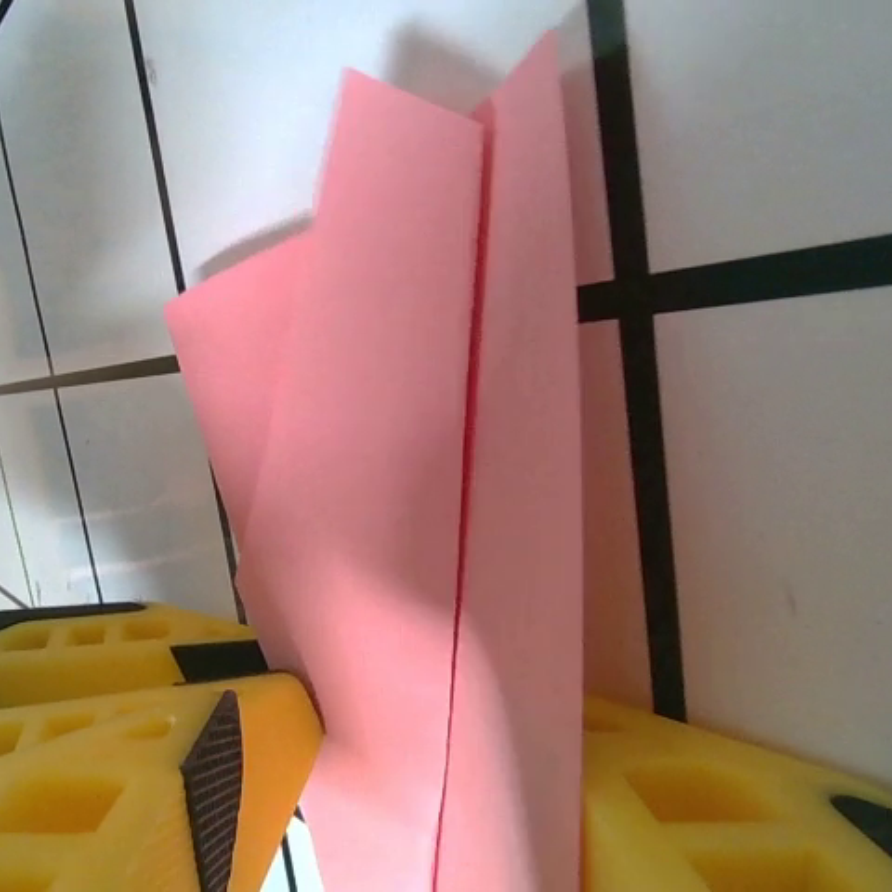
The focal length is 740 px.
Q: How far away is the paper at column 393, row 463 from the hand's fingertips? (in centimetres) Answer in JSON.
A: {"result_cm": 3.4}
